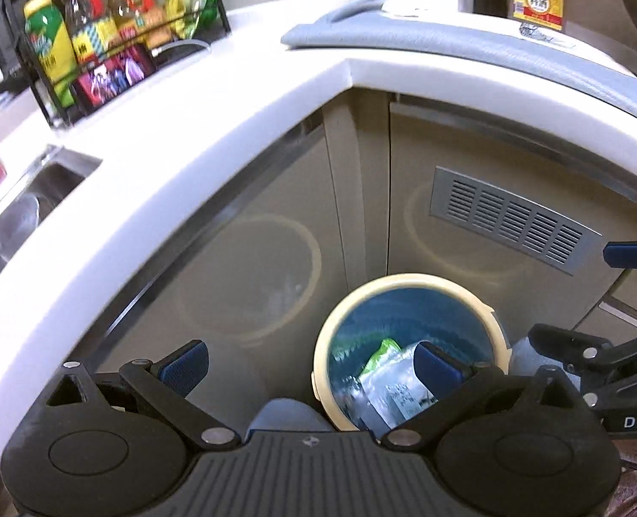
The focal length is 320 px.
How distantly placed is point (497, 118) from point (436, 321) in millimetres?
376

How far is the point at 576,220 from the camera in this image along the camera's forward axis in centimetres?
28.1

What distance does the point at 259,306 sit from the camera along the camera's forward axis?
0.343 metres

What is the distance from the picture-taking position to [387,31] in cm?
28.2

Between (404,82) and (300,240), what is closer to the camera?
(404,82)

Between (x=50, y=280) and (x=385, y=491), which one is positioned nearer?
(x=385, y=491)

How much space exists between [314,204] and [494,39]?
1.103ft

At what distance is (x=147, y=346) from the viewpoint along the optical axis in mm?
223

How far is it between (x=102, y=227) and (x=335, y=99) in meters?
0.270

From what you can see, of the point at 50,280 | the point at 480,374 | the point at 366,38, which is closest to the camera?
the point at 480,374

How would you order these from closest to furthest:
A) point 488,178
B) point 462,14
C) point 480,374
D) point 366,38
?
1. point 480,374
2. point 366,38
3. point 488,178
4. point 462,14

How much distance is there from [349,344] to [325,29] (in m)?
0.502

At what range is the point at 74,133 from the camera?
1.158ft

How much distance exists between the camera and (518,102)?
0.225 meters

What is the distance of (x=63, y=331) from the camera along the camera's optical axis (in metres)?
0.144

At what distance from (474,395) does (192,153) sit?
20.9 cm

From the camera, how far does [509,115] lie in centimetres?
23.9

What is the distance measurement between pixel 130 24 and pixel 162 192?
1.664ft

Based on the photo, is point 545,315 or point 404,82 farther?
point 545,315

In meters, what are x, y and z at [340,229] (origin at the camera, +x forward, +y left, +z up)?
(0.453, -0.031, 0.041)

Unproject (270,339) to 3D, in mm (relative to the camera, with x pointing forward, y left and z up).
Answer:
(392, 61, -102)

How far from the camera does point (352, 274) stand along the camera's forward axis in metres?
0.557

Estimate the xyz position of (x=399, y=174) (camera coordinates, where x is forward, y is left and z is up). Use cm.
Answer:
(40.7, -10.8, 11.2)
